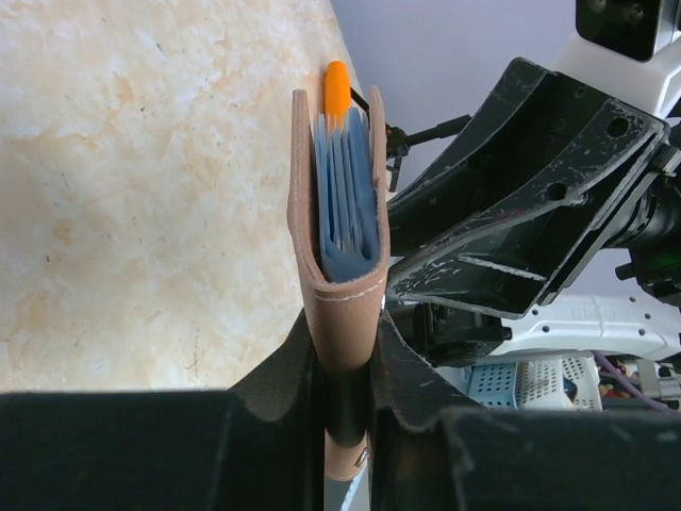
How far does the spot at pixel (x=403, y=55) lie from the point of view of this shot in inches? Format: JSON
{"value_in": 27}
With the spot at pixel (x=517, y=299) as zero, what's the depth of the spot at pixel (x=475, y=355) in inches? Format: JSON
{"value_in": 10}
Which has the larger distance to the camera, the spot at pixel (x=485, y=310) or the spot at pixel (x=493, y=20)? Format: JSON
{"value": "spot at pixel (x=493, y=20)"}
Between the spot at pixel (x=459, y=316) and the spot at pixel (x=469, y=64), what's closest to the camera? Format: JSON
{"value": "spot at pixel (x=459, y=316)"}
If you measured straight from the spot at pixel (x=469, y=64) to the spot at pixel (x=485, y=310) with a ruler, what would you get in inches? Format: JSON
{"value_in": 22}
